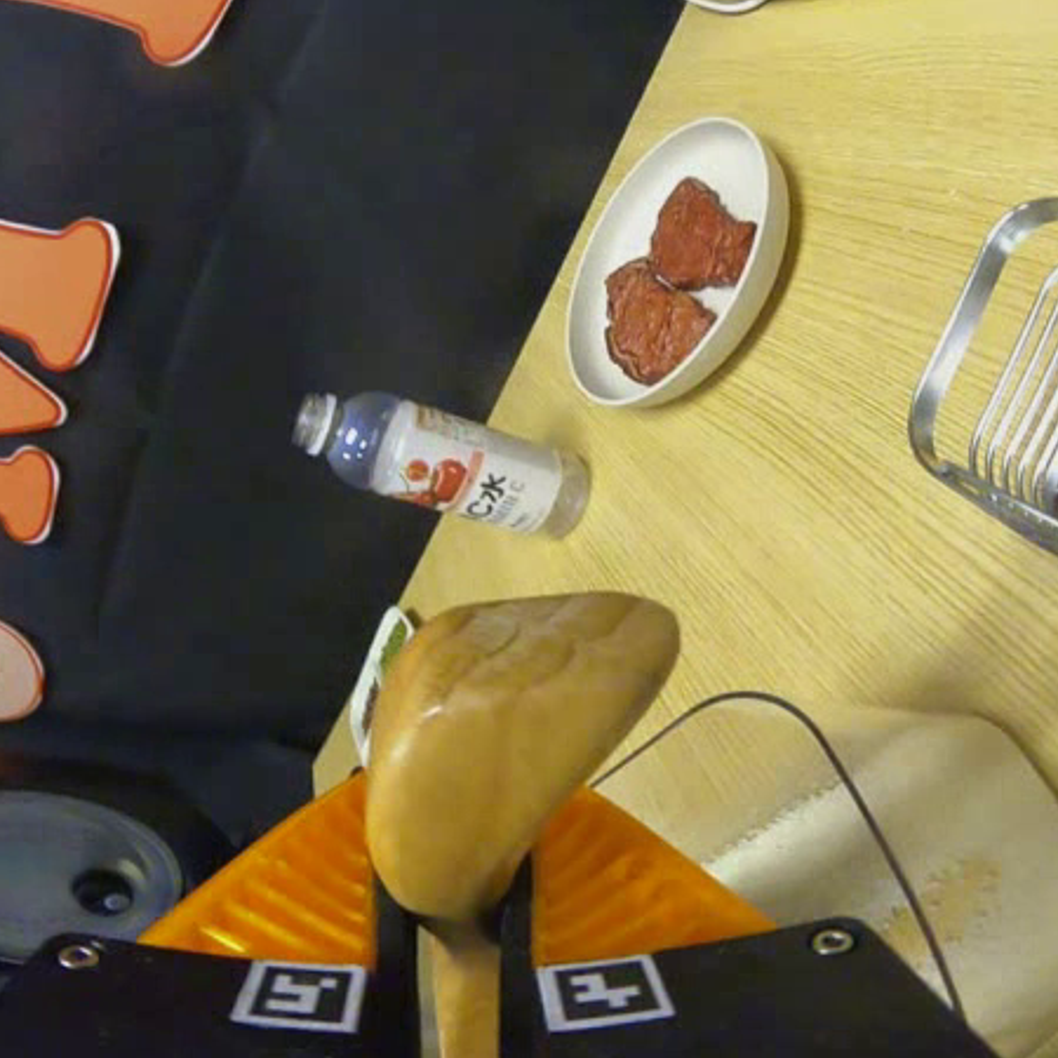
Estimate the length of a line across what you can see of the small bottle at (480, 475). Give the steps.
Actual span ≈ 18.9 cm
Endpoints: (297, 416), (581, 508)
Apparent span = √((581 - 297)² + (508 - 416)²) = 299 px
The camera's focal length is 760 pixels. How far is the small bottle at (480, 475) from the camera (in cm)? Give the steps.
Depth = focal length × actual span / apparent span = 760 × 18.9 / 299 = 48.0 cm
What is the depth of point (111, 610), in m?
0.748
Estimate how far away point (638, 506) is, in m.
0.425
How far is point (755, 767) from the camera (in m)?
0.254
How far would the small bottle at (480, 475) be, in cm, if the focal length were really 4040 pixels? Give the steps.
Depth = focal length × actual span / apparent span = 4040 × 18.9 / 299 = 255.4 cm
